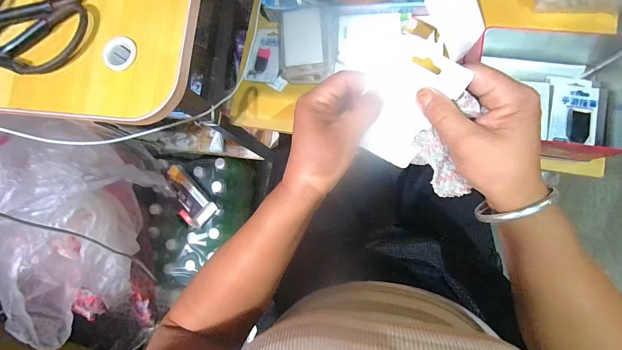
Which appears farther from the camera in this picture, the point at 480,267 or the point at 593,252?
the point at 593,252

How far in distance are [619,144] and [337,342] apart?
0.484 metres

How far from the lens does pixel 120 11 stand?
0.259 meters

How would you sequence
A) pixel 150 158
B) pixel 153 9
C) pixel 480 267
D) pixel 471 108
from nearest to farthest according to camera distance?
pixel 471 108, pixel 153 9, pixel 480 267, pixel 150 158

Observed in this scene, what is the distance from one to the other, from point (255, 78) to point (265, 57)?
4.1 cm

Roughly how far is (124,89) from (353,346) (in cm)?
26.5

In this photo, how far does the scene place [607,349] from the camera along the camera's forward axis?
0.747ft

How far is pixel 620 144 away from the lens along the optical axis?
1.331 ft

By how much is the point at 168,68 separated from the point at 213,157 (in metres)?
0.631

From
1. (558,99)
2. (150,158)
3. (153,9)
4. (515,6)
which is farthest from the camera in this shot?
(150,158)

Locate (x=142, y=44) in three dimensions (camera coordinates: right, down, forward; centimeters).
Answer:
(-14.3, -11.1, 25.2)

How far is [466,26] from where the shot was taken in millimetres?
467

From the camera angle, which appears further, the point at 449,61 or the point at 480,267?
the point at 449,61

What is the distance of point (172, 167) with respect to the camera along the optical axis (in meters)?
0.820

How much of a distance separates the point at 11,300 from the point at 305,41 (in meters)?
0.641

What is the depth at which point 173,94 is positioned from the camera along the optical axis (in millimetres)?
248

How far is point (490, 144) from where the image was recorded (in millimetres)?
216

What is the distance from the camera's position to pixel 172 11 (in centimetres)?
25.4

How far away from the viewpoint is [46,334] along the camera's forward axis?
560 millimetres

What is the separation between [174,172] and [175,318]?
61.3 centimetres

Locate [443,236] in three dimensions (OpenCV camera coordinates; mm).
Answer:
(172, 80, 384)

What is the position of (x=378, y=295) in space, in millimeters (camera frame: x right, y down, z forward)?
(70, 124, 306)

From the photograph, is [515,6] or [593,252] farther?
[593,252]
